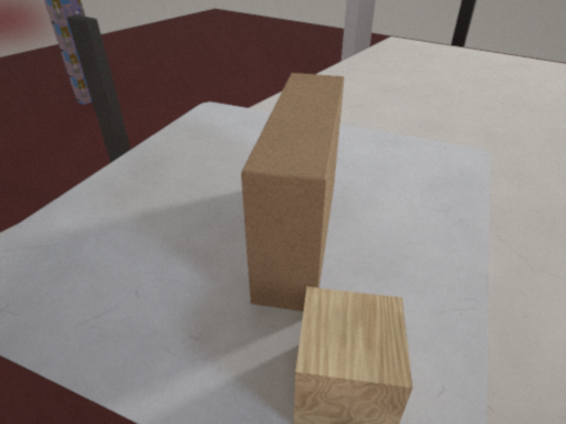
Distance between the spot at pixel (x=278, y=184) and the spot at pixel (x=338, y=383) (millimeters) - 96 mm
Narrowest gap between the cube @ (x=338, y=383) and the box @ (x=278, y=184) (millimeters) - 22 mm
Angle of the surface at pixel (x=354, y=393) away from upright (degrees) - 0 degrees
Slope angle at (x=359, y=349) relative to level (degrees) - 0 degrees
